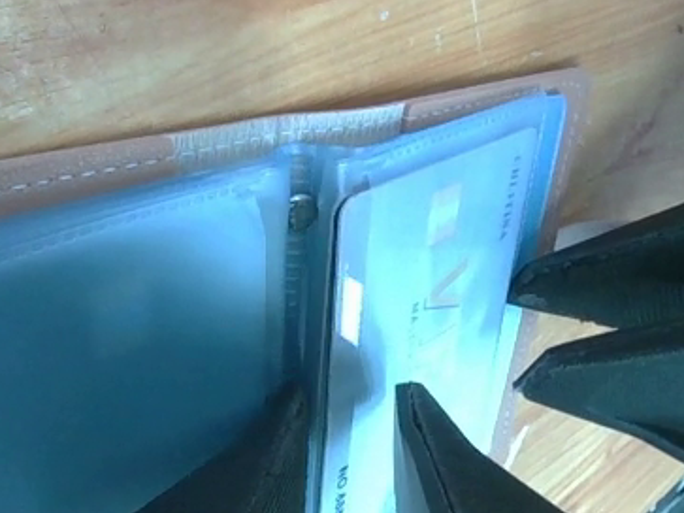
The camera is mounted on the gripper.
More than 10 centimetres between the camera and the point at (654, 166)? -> yep
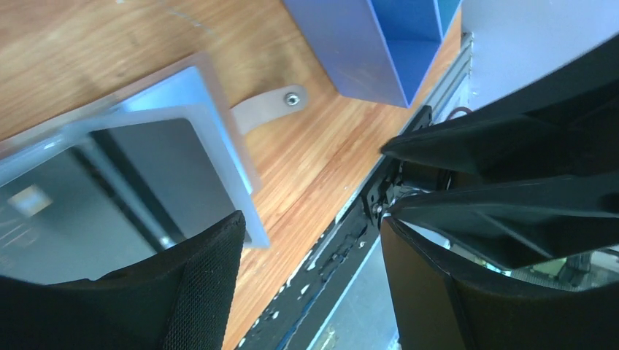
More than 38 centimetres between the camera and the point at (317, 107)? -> nope
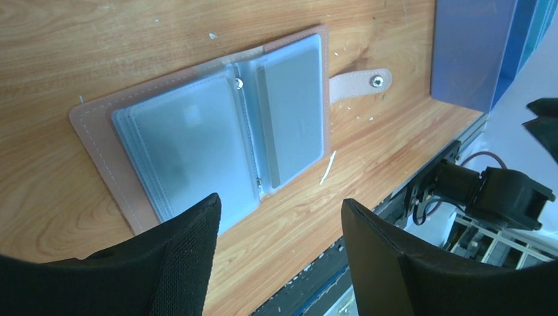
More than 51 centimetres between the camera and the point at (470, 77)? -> nope
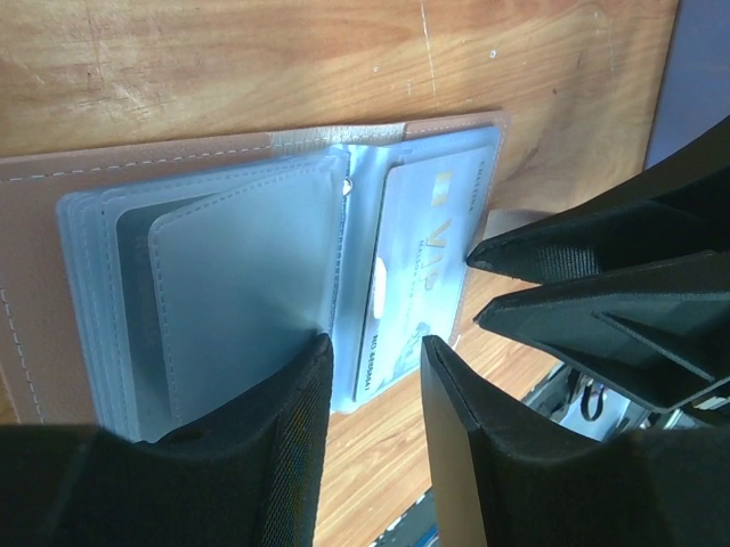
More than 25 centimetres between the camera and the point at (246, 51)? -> nope
